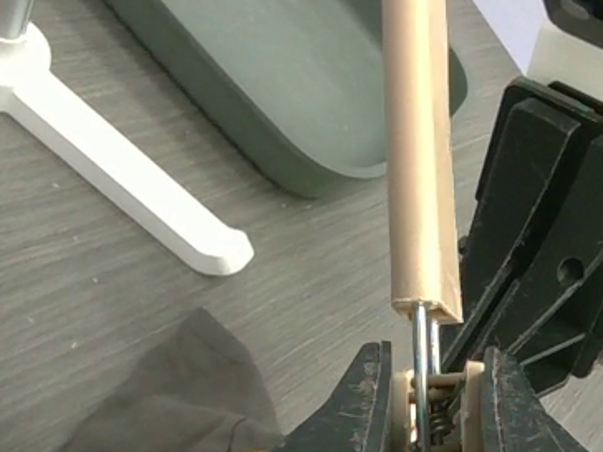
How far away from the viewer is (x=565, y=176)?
22.4 centimetres

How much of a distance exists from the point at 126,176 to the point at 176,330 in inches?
3.86

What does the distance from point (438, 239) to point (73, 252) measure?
34.4cm

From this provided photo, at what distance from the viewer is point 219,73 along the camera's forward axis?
1.629 ft

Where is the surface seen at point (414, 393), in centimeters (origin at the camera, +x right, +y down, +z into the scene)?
(2.1, 3.0, 12.7)

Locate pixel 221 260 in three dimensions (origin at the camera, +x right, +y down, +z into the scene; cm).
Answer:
(-4.7, 2.2, 46.2)

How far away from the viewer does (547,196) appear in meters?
0.227

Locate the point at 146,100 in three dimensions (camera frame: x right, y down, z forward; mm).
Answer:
(-102, -85, 528)

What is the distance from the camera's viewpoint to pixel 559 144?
220mm

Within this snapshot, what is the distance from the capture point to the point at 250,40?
61.3 centimetres

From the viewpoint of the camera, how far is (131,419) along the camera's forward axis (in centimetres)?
40.5

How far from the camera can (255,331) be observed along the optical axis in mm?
471

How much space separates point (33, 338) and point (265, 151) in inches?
7.71

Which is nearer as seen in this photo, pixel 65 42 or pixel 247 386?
pixel 247 386

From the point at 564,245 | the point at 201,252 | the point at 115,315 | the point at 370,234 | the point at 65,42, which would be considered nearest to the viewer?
the point at 564,245

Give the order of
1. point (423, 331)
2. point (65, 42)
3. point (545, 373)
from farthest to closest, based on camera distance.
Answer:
point (65, 42), point (545, 373), point (423, 331)

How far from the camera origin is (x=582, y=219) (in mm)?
218

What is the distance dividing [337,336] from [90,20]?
27.7 centimetres

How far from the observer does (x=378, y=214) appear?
588mm

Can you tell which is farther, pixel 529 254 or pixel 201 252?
pixel 201 252

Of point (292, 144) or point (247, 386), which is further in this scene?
point (292, 144)

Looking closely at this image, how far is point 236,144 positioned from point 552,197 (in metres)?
0.346

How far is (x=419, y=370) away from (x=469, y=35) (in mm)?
752
